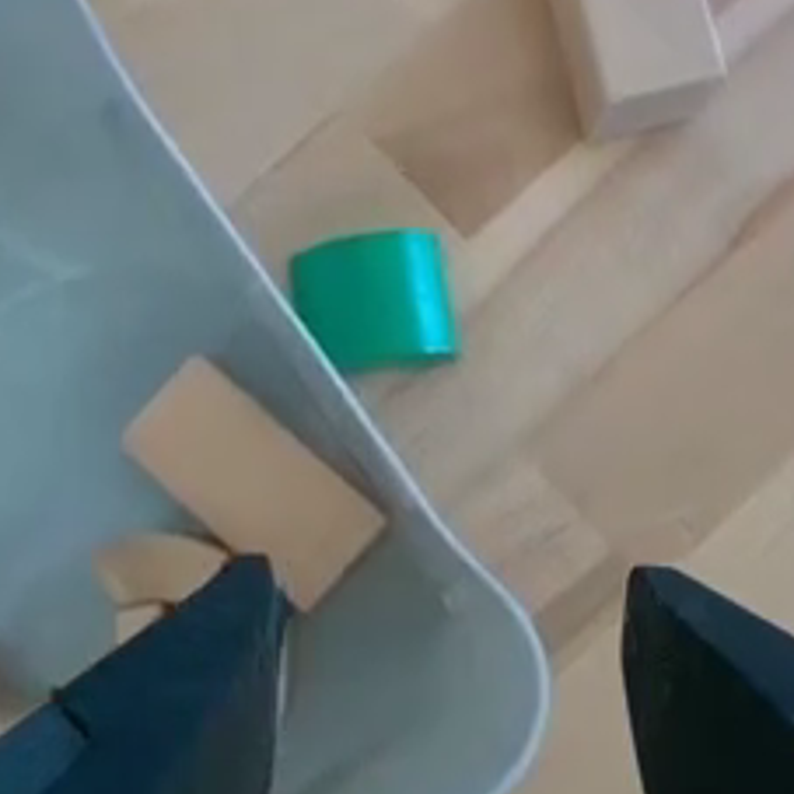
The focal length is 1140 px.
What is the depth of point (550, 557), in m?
0.28
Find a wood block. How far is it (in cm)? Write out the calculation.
Location: (222, 456)
Endpoints: (154, 396), (345, 565)
Span in pixels = √((345 - 154)² + (565 - 396)²) = 255 px
Actual span ≈ 6.0 cm
Distance = focal length × actual span / span in pixels = 1140 × 6.0 / 255 = 26.8 cm
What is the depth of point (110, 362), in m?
0.28
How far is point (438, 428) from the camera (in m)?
0.28
